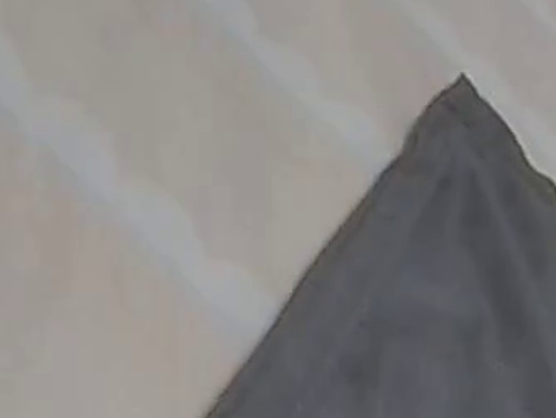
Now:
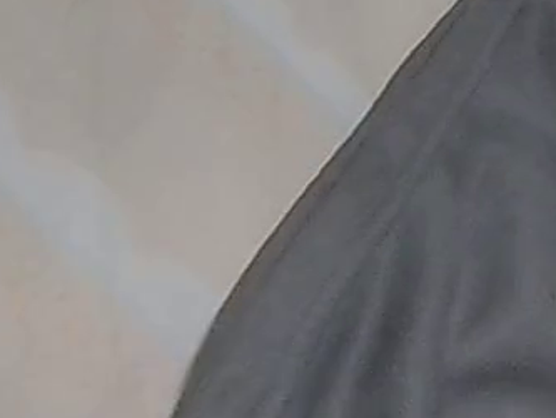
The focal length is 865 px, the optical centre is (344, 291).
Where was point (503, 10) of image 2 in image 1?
[422, 187]
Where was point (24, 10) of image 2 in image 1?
out of view
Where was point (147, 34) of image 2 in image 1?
[35, 270]
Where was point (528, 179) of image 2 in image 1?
[438, 376]
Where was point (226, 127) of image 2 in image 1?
[115, 364]
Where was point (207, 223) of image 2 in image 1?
out of view
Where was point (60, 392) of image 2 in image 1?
out of view
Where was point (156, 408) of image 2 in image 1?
out of view
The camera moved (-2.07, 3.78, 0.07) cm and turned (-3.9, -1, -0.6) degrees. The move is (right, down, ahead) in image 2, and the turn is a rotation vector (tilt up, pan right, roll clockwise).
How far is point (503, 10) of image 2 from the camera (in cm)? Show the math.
In image 1: (422, 187)
Lens distortion: too large to triangulate
Depth by eye: about 25.4 cm
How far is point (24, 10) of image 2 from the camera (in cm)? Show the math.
In image 1: out of view, so can't triangulate
Depth by eye: about 16.4 cm
